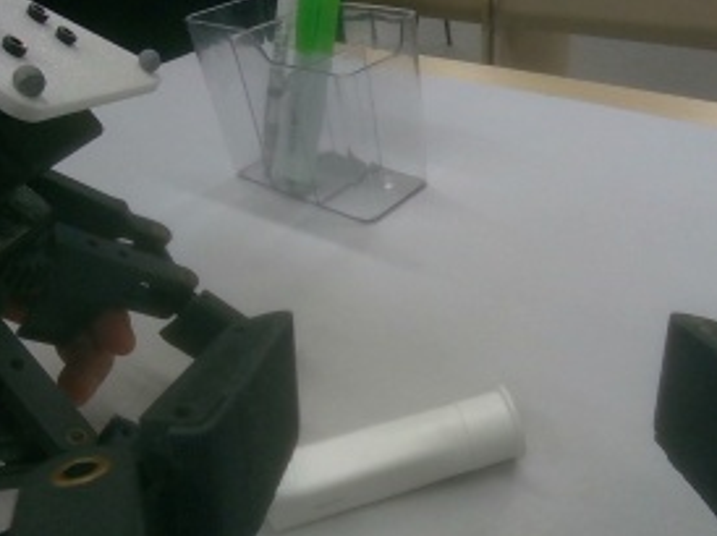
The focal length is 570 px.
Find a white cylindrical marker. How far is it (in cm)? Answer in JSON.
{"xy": [354, 469], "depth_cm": 18.5}
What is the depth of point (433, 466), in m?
0.190
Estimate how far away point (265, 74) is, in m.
0.307
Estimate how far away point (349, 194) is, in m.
0.327
